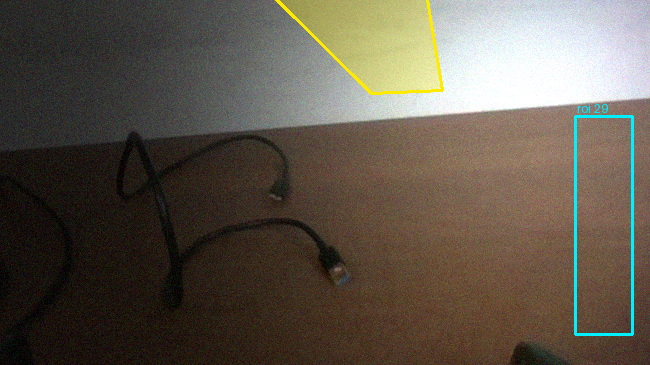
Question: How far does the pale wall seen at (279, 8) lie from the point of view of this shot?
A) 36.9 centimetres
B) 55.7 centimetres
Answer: B)

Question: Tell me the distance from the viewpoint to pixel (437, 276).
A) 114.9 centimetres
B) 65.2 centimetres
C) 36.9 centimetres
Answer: C)

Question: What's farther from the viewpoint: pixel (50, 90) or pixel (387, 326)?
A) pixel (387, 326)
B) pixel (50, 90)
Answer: B)

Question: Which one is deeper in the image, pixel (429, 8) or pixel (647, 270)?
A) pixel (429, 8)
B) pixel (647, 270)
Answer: A)

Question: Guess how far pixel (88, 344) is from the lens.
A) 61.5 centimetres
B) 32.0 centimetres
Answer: B)

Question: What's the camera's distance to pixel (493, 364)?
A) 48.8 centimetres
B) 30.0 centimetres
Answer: B)

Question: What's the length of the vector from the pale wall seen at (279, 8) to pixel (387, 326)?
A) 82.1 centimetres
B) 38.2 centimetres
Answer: B)

